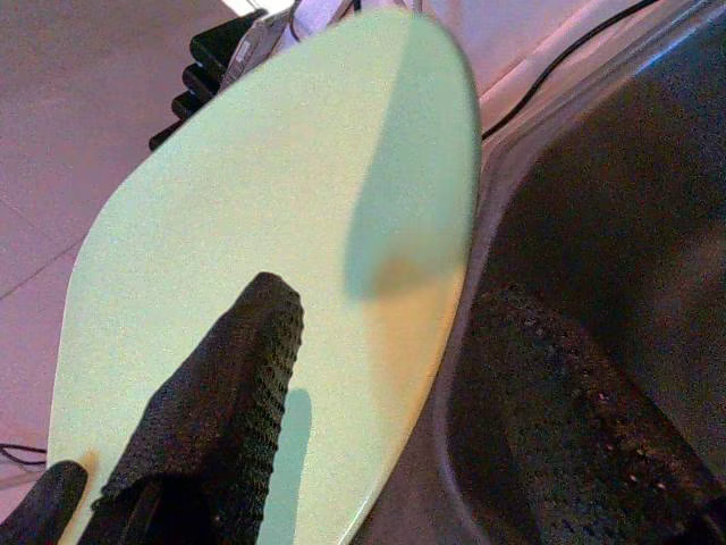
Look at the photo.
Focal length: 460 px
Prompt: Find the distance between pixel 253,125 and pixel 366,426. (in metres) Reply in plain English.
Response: Roughly 0.16 metres.

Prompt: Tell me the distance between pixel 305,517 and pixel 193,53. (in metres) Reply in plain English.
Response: Roughly 0.67 metres.

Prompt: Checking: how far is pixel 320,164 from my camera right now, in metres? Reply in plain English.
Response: The camera is 0.18 metres from pixel 320,164.

